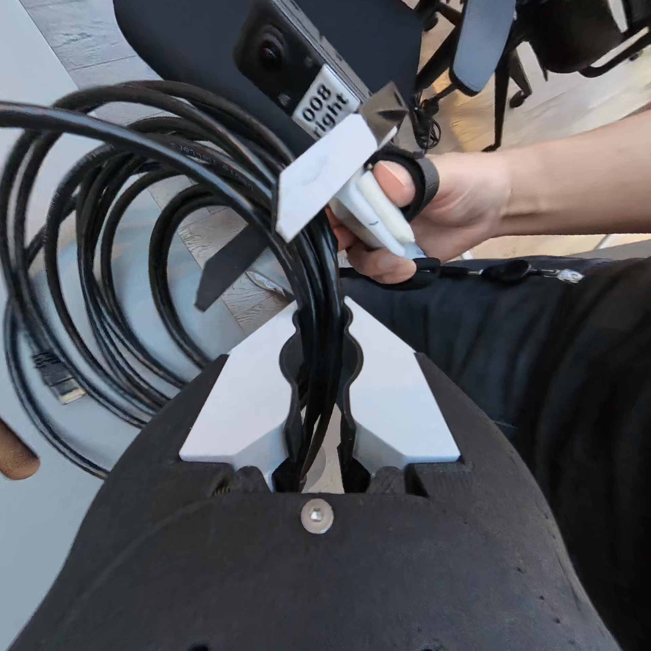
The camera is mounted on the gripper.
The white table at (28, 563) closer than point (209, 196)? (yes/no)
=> no
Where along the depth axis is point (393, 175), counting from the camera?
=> 0.132m
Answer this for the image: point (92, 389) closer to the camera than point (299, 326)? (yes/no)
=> no
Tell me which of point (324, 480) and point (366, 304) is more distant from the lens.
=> point (366, 304)
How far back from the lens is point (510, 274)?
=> 0.279m
